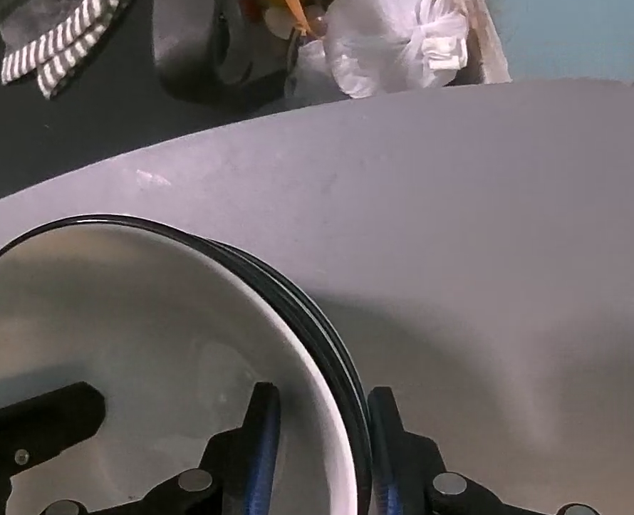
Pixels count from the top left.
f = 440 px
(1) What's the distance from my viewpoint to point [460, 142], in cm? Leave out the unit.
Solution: 16
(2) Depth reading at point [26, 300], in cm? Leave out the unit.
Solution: 9
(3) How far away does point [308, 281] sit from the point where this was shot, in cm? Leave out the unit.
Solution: 16
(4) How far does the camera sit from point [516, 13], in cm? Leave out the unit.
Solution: 36
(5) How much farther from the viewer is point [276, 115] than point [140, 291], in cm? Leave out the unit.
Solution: 6
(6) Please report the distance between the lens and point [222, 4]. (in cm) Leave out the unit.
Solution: 26
